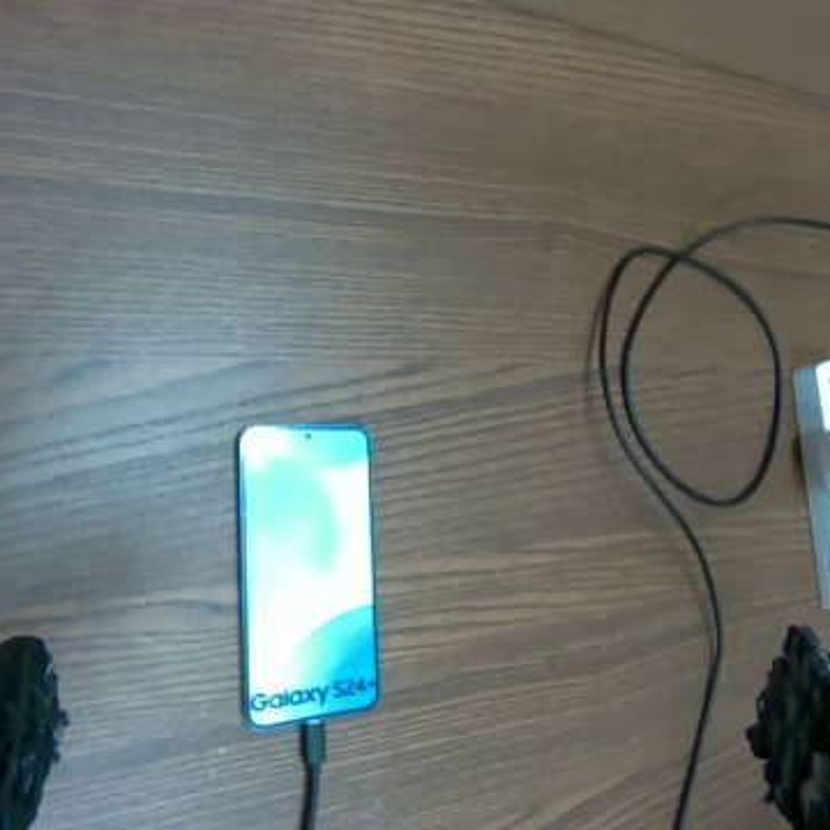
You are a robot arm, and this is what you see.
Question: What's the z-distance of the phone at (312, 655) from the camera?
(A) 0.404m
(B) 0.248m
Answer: (A) 0.404m

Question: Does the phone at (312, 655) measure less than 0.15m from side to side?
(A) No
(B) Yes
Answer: (B) Yes

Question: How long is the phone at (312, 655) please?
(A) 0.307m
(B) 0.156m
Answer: (B) 0.156m

